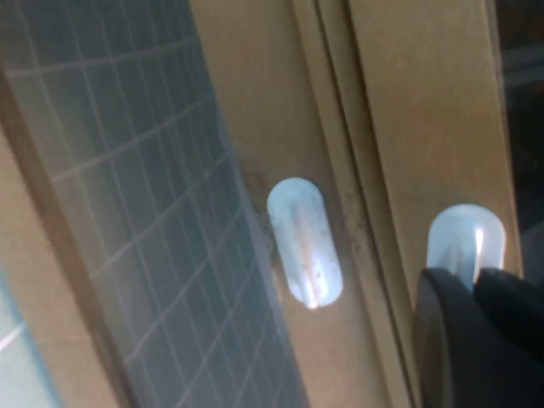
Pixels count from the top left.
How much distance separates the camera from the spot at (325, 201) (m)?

About 0.137 m.

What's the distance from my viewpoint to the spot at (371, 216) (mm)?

About 129 mm.

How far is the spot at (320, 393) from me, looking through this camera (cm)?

About 16.3 cm.

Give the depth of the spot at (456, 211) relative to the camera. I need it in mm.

About 111 mm.

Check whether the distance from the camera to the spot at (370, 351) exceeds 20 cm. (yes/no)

No.

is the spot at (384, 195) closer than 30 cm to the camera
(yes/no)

Yes.

